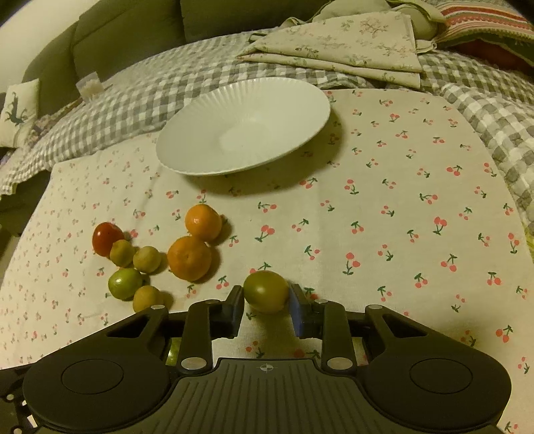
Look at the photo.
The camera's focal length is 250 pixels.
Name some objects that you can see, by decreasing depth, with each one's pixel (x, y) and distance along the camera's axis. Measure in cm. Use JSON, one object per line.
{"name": "white plate", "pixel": [242, 125], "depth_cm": 31.4}
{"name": "folded floral cloth", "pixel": [378, 46], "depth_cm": 31.2}
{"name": "red tomato", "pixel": [105, 234], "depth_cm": 22.1}
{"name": "small green fruit", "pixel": [122, 252], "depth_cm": 21.6}
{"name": "small green fruit", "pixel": [147, 259], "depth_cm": 20.6}
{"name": "small green fruit", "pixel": [123, 284], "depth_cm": 19.2}

